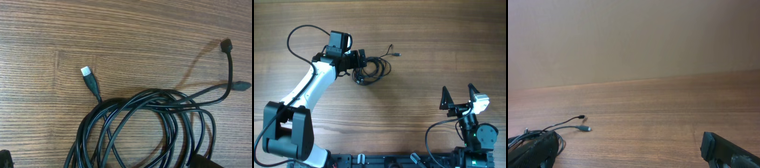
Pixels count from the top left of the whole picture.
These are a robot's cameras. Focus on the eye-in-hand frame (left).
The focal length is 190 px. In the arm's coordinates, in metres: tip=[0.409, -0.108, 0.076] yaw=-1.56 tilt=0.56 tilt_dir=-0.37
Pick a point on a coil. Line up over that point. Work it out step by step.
Coil: at (142, 143)
Where the gripper would land: (84, 140)
Gap right in the image: about 0.065 m
Gap up in the image: about -0.009 m
Image right, in the arm's axes = (cos(yaw), sin(yaw)) = (cos(-1.56), sin(-1.56)) = (0.011, -1.000)
Image up, in the arm's axes = (-sin(yaw), cos(yaw)) = (1.000, 0.011)
Move = gap right * image right + gap up * image up = 0.065 * (0.011, -1.000) + (-0.009) * (1.000, 0.011) = (-0.008, -0.065) m
Target = tip + move = (0.409, -0.108) + (-0.008, -0.065) = (0.401, -0.173) m
Distance to move = sqrt((-0.008)^2 + (-0.065)^2) = 0.065 m
Lined up before the move (within 0.02 m)? 0.065 >= 0.02, so no
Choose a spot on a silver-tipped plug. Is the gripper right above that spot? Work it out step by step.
Silver-tipped plug: at (86, 73)
Where the gripper would land: (84, 140)
Gap right in the image: about 0.003 m
Gap up in the image: about 0.060 m
Image right, in the arm's axes = (cos(yaw), sin(yaw)) = (cos(-1.56), sin(-1.56)) = (0.011, -1.000)
Image up, in the arm's axes = (-sin(yaw), cos(yaw)) = (1.000, 0.011)
Move = gap right * image right + gap up * image up = 0.003 * (0.011, -1.000) + 0.060 * (1.000, 0.011) = (0.060, -0.002) m
Target = tip + move = (0.409, -0.108) + (0.060, -0.002) = (0.469, -0.110) m
Distance to move = sqrt(0.060^2 + (-0.002)^2) = 0.060 m
Lined up (within 0.02 m)? 0.060 >= 0.02, so no
